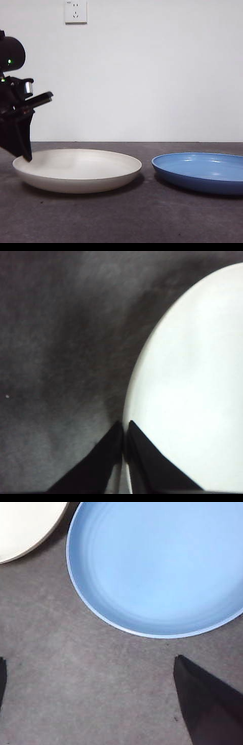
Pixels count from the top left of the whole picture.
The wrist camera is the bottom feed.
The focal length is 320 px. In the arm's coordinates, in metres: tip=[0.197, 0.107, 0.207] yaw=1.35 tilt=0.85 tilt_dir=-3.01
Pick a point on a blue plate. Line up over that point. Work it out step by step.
Blue plate: at (176, 540)
Where the gripper would land: (166, 705)
Offset right in the picture ≈ 0.025 m
Offset up in the picture ≈ 0.155 m
Picture right, in the arm's axes = (cos(yaw), sin(yaw)) = (cos(1.35), sin(1.35)) = (0.219, 0.976)
Picture up, in the arm's axes = (-sin(yaw), cos(yaw)) = (-0.976, 0.219)
Move = offset right · picture right + offset up · picture up = 0.025 · (0.219, 0.976) + 0.155 · (-0.976, 0.219) = (-0.146, 0.058) m
Target = tip + move = (0.197, 0.107) + (-0.146, 0.058) = (0.051, 0.165) m
Distance to move = √((-0.146)² + 0.058²) = 0.157 m
Lined up before moving (within 0.02 m)? 0.157 ≥ 0.02, so no
